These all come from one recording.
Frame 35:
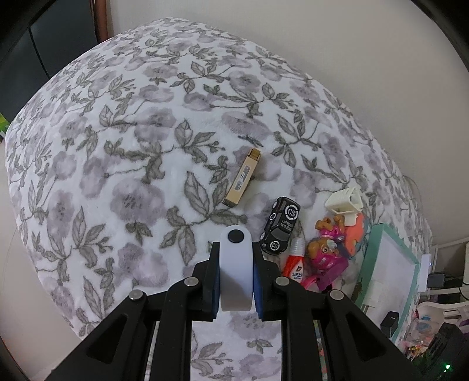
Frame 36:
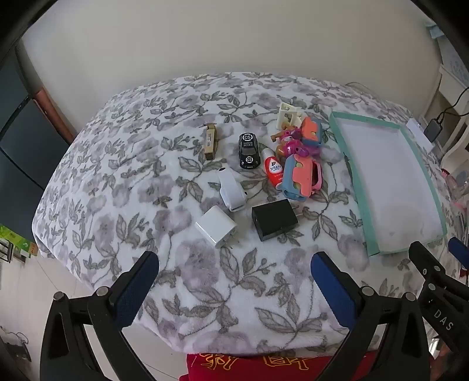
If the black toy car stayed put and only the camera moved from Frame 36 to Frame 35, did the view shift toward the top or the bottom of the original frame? The top.
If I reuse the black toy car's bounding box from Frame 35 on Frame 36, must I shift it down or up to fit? Up.
